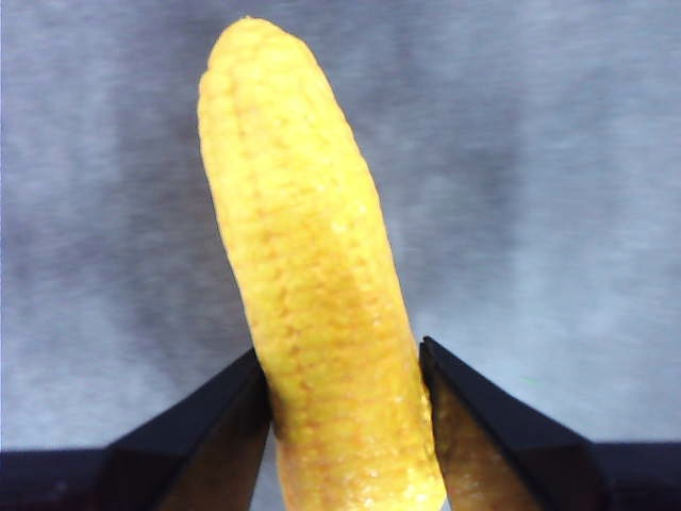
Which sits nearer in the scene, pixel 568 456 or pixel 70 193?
pixel 568 456

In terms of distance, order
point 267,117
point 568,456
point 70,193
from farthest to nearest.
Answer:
point 70,193 → point 267,117 → point 568,456

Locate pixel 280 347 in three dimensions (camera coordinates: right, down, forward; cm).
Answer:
(-1.6, 2.2, 11.4)

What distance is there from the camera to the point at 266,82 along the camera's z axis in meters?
0.11

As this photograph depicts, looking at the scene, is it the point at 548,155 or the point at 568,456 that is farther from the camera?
the point at 548,155

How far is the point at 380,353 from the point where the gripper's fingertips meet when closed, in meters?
0.02

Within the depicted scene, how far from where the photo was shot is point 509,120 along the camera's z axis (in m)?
0.15

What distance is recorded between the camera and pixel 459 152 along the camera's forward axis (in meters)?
0.15

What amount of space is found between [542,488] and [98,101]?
5.78 inches

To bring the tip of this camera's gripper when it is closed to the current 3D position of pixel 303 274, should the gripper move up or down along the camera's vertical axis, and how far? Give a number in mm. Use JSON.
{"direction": "up", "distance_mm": 23}

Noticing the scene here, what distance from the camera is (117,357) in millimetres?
151

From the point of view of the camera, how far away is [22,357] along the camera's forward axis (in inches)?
5.83

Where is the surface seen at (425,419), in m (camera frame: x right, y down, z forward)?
(0.019, 0.040, 0.119)

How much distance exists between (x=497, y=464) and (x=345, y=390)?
0.126 ft

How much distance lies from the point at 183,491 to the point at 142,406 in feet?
0.10

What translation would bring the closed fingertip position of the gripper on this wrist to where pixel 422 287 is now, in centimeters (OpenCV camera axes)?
(2.4, -1.7, 2.4)

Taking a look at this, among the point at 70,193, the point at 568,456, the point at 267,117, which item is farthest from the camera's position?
the point at 70,193

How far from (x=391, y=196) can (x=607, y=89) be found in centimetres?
7.6

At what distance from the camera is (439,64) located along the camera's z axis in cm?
14.8

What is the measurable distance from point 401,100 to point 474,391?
0.09 meters

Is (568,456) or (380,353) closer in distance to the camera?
(568,456)

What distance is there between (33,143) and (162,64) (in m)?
0.04

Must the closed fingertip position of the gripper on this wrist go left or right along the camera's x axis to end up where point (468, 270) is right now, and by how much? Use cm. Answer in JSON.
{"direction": "right", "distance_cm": 3.9}

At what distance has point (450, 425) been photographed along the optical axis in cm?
10.8

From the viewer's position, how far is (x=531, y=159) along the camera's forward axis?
154mm

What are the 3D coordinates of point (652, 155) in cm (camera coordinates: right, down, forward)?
(9.9, -3.2, 15.7)

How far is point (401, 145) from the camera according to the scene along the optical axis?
15.0 centimetres
